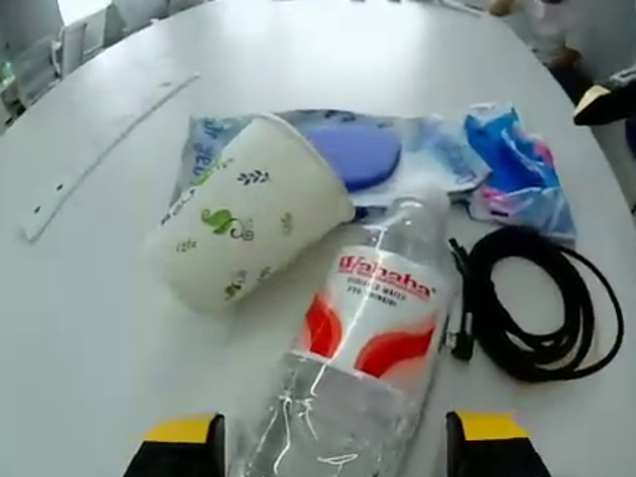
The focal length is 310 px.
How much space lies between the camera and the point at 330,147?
0.738 ft

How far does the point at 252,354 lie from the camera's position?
145 millimetres

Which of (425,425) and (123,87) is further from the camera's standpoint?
(123,87)

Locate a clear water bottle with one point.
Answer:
(350, 372)

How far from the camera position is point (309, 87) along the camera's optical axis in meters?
0.317

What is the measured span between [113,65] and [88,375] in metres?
0.663

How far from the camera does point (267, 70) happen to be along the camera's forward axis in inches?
13.87

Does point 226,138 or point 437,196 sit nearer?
point 437,196

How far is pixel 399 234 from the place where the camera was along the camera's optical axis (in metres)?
0.125

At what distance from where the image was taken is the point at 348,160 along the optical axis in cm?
21.5

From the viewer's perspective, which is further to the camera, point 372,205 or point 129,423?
point 372,205

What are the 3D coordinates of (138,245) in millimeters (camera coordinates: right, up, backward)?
(-123, 0, -189)

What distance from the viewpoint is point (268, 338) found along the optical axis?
0.150 m

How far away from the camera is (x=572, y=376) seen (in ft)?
0.419

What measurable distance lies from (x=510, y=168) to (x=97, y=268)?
31.5 cm

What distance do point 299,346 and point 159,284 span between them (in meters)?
0.114

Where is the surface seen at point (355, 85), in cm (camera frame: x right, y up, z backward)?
(4.0, 17.5, -32.1)

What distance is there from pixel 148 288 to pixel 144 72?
0.439m
